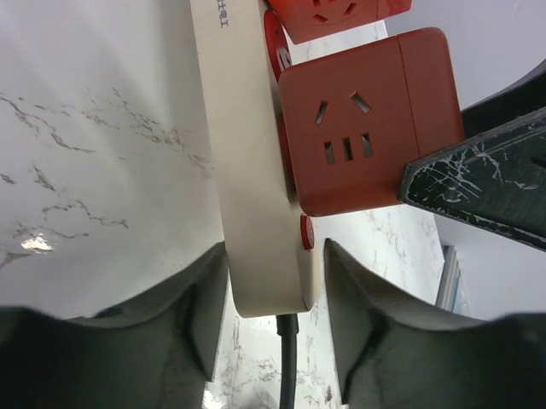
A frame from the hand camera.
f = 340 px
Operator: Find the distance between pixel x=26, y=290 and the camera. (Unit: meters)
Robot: Roughly 0.114 m.
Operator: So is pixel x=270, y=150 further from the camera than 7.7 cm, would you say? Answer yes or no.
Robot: Yes.
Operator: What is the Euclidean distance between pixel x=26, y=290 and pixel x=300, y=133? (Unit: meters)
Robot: Roughly 0.109 m.
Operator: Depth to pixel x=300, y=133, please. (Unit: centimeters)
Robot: Roughly 11.7 cm.
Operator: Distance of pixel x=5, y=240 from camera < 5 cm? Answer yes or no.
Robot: No.
